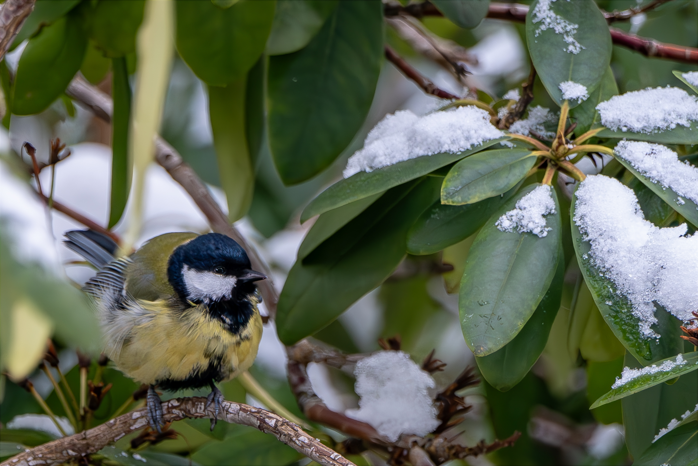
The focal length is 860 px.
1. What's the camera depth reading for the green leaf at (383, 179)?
14.0 inches
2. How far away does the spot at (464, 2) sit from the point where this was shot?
15.7 inches
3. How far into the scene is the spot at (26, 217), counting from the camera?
8.7 inches
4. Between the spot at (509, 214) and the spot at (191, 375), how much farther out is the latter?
3.0 inches
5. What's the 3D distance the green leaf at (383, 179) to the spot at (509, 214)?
2.1 inches
